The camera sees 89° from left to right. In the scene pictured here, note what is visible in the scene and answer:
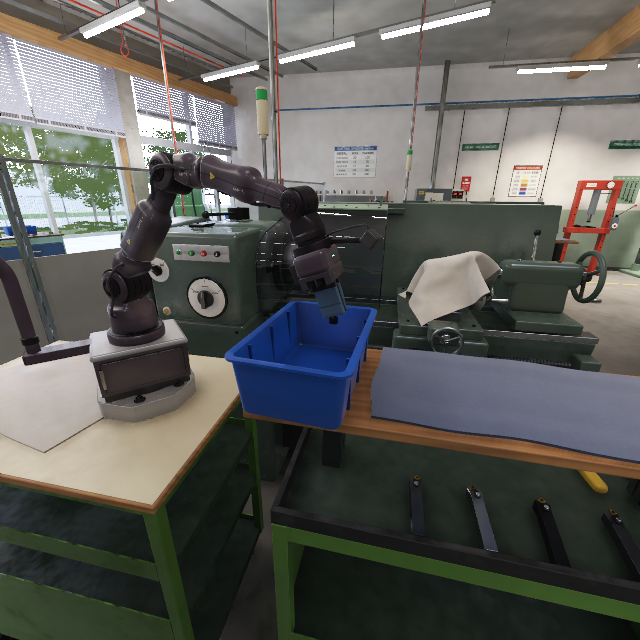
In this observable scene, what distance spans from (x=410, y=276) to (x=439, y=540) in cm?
146.8

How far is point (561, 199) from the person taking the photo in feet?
21.274

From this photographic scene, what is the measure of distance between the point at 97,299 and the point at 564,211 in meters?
8.116

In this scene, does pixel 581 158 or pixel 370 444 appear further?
pixel 581 158

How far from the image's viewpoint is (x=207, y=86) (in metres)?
6.332

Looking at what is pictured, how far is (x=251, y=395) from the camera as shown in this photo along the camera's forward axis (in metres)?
0.469

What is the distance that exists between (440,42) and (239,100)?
13.558 ft

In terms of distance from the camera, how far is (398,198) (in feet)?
23.206

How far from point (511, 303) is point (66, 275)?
10.335 ft

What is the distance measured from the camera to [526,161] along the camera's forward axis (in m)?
6.381

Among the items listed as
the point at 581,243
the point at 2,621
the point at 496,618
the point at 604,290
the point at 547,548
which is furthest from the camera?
the point at 581,243

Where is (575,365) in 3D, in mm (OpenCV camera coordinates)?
(987, 176, 1244)

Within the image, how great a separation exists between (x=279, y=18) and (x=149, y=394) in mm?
5859

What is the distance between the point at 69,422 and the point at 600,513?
1132 millimetres

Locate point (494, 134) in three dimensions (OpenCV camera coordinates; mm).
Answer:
(3431, -3647, 6333)

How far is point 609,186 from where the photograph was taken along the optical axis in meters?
5.889

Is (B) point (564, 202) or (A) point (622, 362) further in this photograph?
(B) point (564, 202)

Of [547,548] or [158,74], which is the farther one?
[158,74]

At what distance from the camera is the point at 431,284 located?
1245 millimetres

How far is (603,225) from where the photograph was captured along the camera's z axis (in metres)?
6.181

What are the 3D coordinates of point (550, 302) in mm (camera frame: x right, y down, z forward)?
(950, -72, 1328)

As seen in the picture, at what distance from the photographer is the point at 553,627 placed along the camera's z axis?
2.320 ft

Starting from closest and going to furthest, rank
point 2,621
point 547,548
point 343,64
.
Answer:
point 547,548, point 2,621, point 343,64
